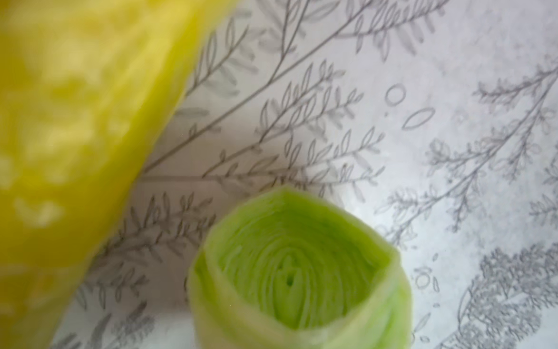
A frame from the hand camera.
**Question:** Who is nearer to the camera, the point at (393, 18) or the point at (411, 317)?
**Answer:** The point at (393, 18).

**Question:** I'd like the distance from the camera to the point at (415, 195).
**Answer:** Around 0.107 metres.

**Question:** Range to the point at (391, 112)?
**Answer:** Around 0.096 metres.

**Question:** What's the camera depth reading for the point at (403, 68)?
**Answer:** Around 0.093 metres.

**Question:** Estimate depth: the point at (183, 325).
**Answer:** Around 0.104 metres.

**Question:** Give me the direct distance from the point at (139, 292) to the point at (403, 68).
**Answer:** Around 0.100 metres.

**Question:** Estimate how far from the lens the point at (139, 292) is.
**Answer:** Around 0.098 metres.

